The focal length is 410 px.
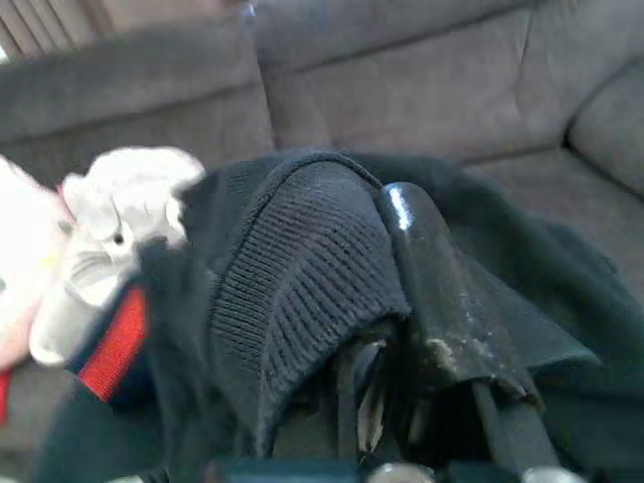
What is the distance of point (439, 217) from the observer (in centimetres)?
6.7

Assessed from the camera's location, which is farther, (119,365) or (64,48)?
(64,48)

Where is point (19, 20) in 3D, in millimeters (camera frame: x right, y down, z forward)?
(-787, -568, 1087)

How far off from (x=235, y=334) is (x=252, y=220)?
0.019 m

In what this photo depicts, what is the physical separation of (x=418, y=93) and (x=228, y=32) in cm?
44.2

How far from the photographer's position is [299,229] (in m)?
0.064

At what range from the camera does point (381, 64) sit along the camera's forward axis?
0.901m

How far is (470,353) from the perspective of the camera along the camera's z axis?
0.168ft

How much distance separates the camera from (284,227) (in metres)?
0.066

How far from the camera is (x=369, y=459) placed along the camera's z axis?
0.061 m

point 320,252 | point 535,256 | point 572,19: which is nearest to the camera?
point 320,252

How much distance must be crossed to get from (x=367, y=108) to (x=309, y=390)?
928mm

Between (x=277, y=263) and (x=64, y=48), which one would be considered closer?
(x=277, y=263)

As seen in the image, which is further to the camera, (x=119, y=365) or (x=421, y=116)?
(x=421, y=116)

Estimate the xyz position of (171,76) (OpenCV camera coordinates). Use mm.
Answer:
(-348, -374, 959)

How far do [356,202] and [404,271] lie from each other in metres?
0.014

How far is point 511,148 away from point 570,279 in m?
0.902

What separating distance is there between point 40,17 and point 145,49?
1.231 feet

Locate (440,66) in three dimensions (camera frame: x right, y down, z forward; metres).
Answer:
(0.255, -0.368, 0.888)

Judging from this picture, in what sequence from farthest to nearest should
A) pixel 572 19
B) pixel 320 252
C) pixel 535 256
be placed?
pixel 572 19, pixel 535 256, pixel 320 252

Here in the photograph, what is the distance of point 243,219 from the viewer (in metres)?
0.073

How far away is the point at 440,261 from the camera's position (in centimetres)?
5.9

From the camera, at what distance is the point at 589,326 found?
0.327 feet
